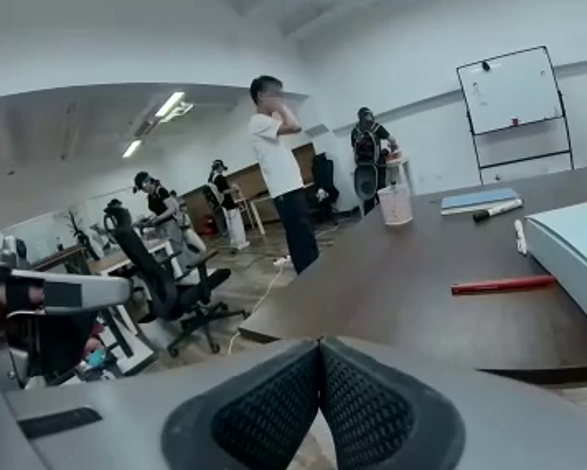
the camera and the pen holder at x=393, y=206 less than 1 meter apart? (Y/N) Y
Need depth of the surface at x=103, y=297 from the camera. (in metres) Tell me briefly. About 0.18 meters.
Is it the case that the surface at x=385, y=78 is closer to the camera than the surface at x=178, y=162? (Y/N) Y
hey which is further back, the surface at x=376, y=89 or the surface at x=498, y=83
Tell me briefly. The surface at x=376, y=89, by depth.
The surface at x=314, y=202 vs the surface at x=409, y=0: how much deeper into the scene is the first (metres)? Tell me briefly. 1.94 meters behind.
